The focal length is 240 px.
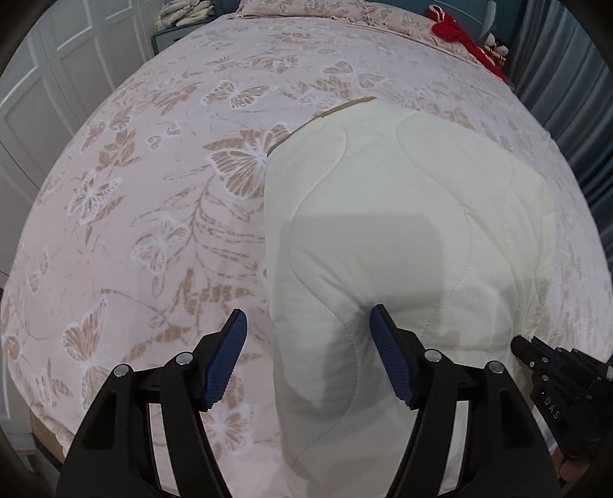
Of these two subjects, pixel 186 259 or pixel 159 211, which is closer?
pixel 186 259

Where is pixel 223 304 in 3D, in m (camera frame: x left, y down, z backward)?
(0.076, 0.051, -0.203)

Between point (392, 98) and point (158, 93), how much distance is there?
0.50 metres

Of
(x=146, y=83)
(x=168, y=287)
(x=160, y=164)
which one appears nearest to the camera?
(x=168, y=287)

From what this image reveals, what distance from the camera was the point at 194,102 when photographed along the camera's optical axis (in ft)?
1.11

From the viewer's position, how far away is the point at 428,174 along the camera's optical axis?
13.1 cm

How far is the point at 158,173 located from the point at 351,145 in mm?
261

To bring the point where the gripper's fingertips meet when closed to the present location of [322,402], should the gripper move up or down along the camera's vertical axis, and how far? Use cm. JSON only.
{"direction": "down", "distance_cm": 5.1}

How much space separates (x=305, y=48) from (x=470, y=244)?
0.67 m

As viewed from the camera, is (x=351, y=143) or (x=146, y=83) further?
(x=146, y=83)

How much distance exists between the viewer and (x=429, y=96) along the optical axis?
0.42 m

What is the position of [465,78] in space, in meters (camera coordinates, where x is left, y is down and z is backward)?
(-0.637, -0.683, -0.590)

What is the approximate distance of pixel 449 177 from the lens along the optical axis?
0.13 meters

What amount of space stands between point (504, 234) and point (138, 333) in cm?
31.9

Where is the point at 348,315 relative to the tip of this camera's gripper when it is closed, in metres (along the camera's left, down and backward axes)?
(-0.022, 0.000, 0.010)

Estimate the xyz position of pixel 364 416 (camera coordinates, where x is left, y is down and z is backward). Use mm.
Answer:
(-34, 96, -108)

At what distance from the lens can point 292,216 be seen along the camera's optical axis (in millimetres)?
135

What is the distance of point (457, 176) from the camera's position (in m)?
0.13

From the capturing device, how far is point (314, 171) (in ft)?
0.47

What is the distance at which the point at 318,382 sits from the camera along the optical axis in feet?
0.38

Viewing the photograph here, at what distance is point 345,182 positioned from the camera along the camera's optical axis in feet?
0.44

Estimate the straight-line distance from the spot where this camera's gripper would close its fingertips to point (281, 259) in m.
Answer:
0.03

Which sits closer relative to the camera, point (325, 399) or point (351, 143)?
point (325, 399)

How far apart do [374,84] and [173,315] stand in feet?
1.78

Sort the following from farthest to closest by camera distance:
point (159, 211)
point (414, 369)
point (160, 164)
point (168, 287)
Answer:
1. point (160, 164)
2. point (159, 211)
3. point (168, 287)
4. point (414, 369)

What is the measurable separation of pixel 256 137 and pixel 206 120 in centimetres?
10.3

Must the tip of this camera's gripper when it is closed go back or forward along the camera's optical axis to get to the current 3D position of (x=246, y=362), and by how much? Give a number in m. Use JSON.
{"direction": "forward", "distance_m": 0.052}
